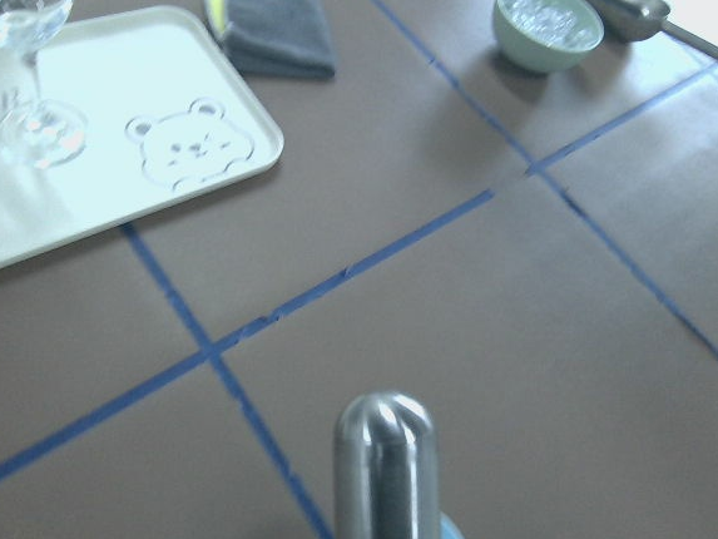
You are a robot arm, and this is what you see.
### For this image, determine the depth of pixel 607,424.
48.3 centimeters

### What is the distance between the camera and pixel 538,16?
72.4 centimeters

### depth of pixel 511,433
45.6 centimeters

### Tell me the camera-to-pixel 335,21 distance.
67.3 centimeters

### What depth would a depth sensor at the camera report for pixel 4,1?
36.0 centimeters

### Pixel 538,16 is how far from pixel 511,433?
52.4 centimeters

